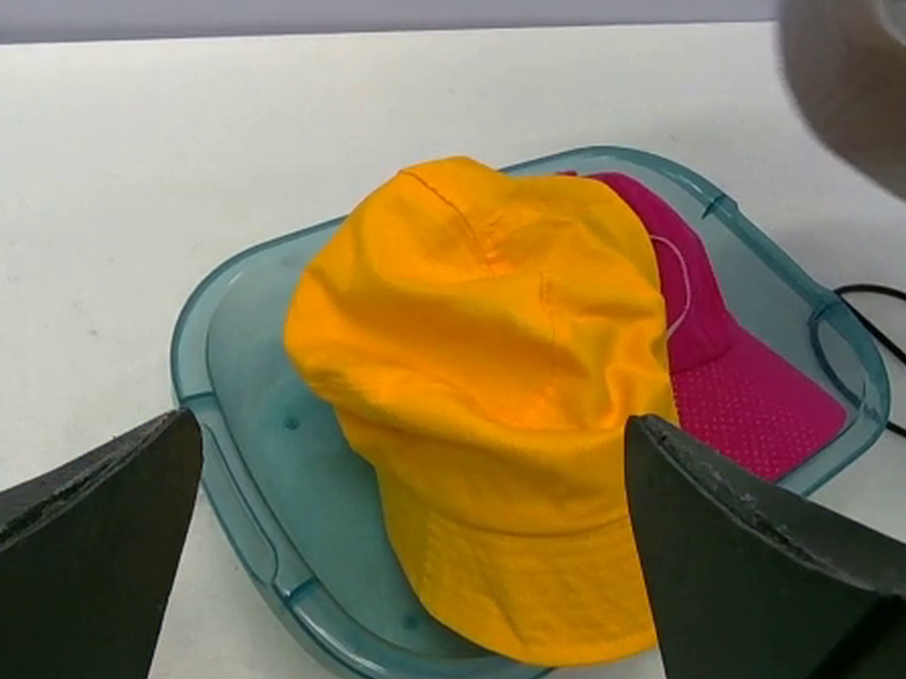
What's the actual width across the yellow-orange cloth hat @ (x=475, y=325)?
14 centimetres
Depth of the magenta cloth hat @ (x=744, y=402) from the viewer?
40 centimetres
How long is the yellow-orange cloth hat @ (x=475, y=325) from one end to the other?
21 centimetres
Tell me the distance from the viewpoint to the yellow-orange cloth hat @ (x=475, y=325).
32 centimetres
Let me check the distance from the magenta cloth hat @ (x=744, y=402) to the translucent teal plastic tray @ (x=294, y=499).
24 centimetres
